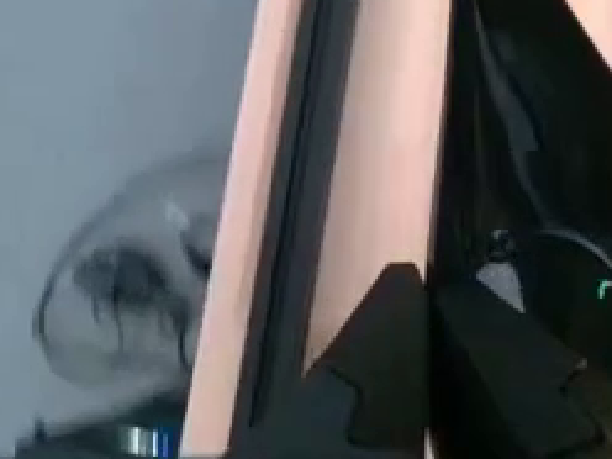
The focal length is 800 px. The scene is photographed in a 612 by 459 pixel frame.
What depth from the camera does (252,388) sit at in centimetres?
29.0

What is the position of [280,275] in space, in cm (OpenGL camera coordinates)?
(-0.9, -1.6, -29.4)

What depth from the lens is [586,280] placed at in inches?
4.29

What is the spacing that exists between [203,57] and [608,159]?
1.148 m

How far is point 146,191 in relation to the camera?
3.945 ft

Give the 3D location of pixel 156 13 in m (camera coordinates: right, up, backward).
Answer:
(-0.229, 0.335, -1.230)

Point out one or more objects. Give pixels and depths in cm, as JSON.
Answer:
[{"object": "teardrop plate", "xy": [563, 250], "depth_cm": 10.8}]

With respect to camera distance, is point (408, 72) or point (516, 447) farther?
point (408, 72)

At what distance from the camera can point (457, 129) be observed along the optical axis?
4.06 inches

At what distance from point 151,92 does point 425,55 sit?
37.94 inches

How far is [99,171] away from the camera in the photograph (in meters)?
1.217

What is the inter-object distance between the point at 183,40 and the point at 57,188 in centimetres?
29.3

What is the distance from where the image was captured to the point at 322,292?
0.302 meters

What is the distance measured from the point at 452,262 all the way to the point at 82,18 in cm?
124.8

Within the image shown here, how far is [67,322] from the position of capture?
1202 millimetres

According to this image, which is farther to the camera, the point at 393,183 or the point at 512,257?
the point at 393,183

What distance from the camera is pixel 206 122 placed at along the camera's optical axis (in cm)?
119.9
